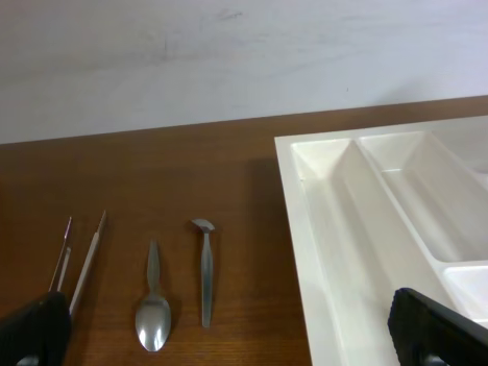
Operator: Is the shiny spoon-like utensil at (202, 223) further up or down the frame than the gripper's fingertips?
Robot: In the frame, the shiny spoon-like utensil at (202, 223) appears further up.
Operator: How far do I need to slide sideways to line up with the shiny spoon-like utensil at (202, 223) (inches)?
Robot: It's 1.3 in left.
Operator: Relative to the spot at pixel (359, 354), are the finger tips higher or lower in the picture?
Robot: In the picture, the finger tips appear higher than the spot at pixel (359, 354).
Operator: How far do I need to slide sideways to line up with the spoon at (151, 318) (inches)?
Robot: It's 2.5 in left.
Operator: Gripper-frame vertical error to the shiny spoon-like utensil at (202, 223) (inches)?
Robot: Shift 5.0 in down.
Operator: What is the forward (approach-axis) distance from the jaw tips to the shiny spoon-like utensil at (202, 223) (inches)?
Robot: 9.8 in in the pointing direction.
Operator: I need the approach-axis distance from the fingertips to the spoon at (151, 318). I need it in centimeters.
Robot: Around 12.0 cm to go.
